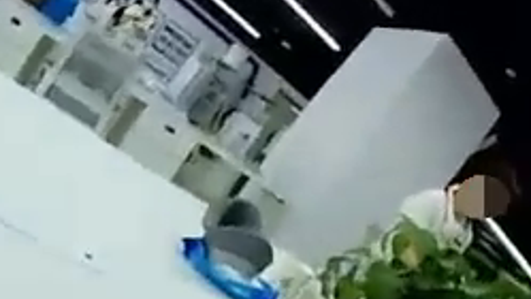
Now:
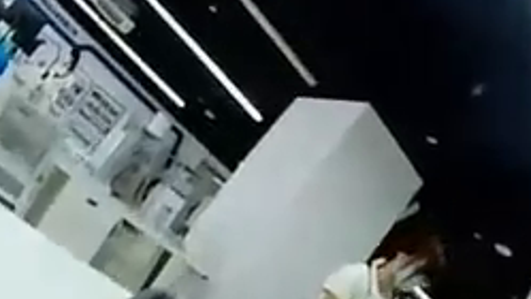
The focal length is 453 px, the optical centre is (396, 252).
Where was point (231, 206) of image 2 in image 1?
[307, 133]
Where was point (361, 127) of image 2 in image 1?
[439, 58]
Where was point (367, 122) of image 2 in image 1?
[446, 54]
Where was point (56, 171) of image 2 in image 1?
[132, 101]
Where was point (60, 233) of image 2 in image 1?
[140, 155]
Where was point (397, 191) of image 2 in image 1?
[475, 122]
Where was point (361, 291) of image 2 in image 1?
[437, 217]
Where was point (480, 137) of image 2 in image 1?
out of view
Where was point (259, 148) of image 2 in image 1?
[336, 77]
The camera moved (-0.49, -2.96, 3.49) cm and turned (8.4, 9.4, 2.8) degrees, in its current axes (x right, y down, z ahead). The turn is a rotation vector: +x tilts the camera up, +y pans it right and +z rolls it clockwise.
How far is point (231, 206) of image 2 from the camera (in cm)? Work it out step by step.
Same point in image 1: (307, 133)
Lens distortion: too large to triangulate
Estimated depth: about 373.5 cm
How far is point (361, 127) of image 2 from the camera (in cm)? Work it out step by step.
Same point in image 1: (439, 58)
Lens distortion: too large to triangulate
Estimated depth: about 368.9 cm
